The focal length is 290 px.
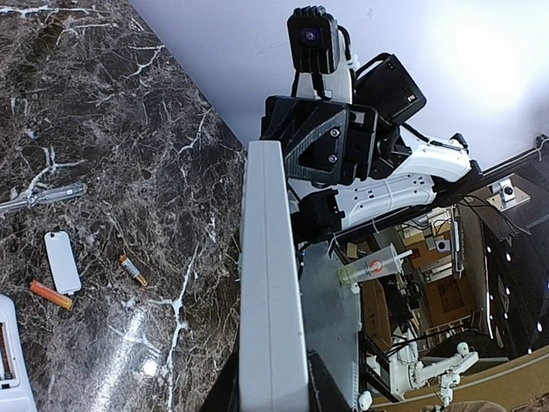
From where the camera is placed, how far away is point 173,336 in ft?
1.03

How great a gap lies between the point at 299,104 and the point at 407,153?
21.1cm

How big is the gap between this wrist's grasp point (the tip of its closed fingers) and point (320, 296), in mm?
629

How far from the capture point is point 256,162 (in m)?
0.15

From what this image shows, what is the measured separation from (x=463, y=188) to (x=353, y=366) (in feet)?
1.78

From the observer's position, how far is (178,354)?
307 mm

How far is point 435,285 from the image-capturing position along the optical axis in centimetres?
464.9

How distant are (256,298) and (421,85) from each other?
67.3 centimetres

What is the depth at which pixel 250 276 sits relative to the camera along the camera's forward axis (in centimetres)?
9.8

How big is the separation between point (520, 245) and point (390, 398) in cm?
493.5

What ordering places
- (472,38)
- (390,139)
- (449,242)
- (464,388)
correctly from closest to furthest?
(390,139), (472,38), (449,242), (464,388)

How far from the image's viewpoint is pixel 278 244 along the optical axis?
0.11m

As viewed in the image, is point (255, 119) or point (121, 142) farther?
point (255, 119)

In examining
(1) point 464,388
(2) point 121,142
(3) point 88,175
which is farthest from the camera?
(1) point 464,388

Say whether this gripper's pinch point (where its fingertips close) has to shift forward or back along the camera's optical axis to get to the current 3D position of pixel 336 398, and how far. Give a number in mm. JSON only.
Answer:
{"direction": "back", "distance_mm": 30}

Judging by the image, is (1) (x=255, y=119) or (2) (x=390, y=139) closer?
(2) (x=390, y=139)

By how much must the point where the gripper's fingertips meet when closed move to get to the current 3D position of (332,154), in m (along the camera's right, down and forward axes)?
(0.049, -0.095, 0.132)

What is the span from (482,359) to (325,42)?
2819mm

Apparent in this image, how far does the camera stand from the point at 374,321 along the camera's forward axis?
200.7 cm

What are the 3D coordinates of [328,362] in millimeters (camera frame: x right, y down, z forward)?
(140, 351, 595)

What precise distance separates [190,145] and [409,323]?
403.3 centimetres

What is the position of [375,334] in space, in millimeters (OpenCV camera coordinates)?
(802, 941, 1949)

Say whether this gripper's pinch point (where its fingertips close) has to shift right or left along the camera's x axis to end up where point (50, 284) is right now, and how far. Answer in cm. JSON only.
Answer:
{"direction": "left", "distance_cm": 20.3}

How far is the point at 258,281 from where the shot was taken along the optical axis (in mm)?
96

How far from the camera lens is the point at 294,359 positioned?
0.07m

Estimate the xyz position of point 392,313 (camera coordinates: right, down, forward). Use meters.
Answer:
(1.546, 1.312, 3.253)

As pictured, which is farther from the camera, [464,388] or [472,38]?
[464,388]
